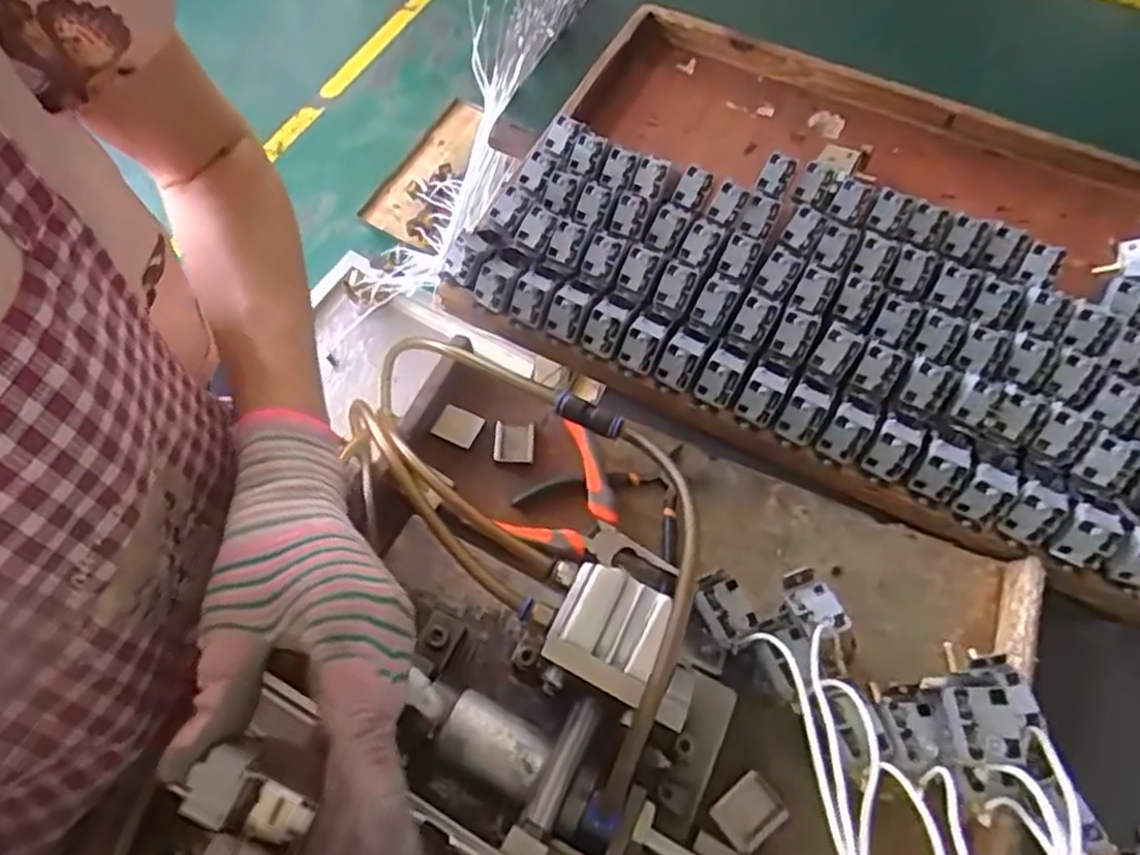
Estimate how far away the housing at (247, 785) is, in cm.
26.1
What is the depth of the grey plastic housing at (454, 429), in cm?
51.4
